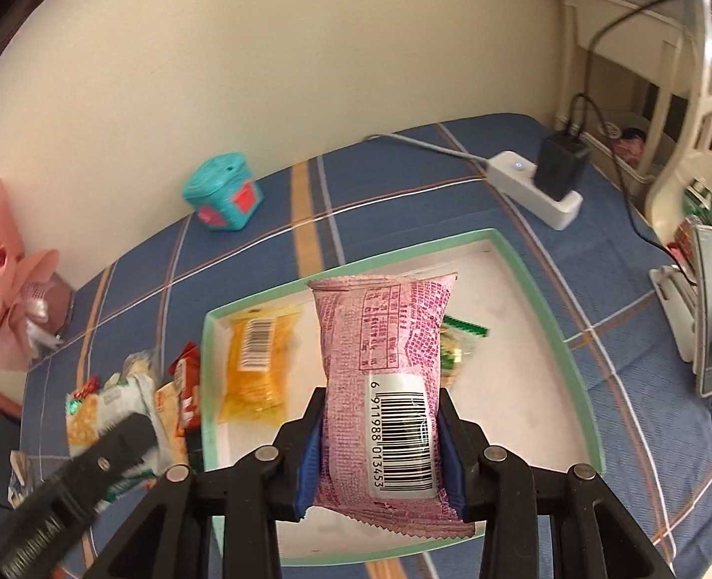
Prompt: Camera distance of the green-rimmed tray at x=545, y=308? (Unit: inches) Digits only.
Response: 8.1

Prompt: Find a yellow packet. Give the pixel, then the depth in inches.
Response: x=254, y=362, 8.7 inches

